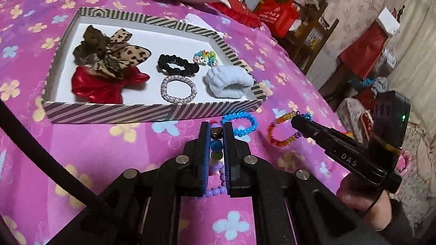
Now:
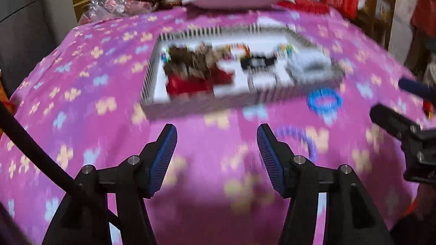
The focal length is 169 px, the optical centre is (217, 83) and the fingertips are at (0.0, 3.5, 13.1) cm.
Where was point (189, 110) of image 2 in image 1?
[94, 116]
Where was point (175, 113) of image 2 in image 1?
[78, 117]
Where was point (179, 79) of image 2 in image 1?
[87, 73]
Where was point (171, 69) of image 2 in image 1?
[80, 58]
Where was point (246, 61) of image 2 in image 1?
[163, 63]
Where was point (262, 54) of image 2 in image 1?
[182, 58]
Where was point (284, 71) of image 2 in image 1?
[202, 83]
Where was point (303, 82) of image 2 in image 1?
[220, 98]
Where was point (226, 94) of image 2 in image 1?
[136, 102]
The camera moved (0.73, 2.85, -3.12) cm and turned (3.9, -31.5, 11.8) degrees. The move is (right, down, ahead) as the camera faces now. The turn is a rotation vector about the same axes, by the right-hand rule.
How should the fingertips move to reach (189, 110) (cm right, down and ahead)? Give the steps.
Match in image 1: (94, 116)
Lens distortion: too large to triangulate
Depth by eye ≈ 20.7 cm
Right of the camera = (x - centre x) · depth / focal length = (189 - 217) · 20.7 / 169 = -3.4 cm
Down from the camera = (y - centre y) · depth / focal length = (110 - 83) · 20.7 / 169 = 3.3 cm
From the fingertips = (right, down, depth) - fingertips = (-3.4, 3.3, 20.7) - (0.0, 3.5, 13.1) = (-3.4, -0.2, 7.6) cm
If I closed now, would that point be between the fingertips? no
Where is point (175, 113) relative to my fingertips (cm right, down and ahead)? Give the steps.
Match in image 1: (78, 117)
Lens distortion: too large to triangulate
Depth by eye ≈ 20.6 cm
Right of the camera ≈ -5.3 cm
Down from the camera ≈ 3.8 cm
From the fingertips = (right, down, depth) - fingertips = (-5.3, 3.8, 20.6) - (0.0, 3.5, 13.1) = (-5.3, 0.3, 7.5) cm
If I closed now, would that point be between the fingertips? no
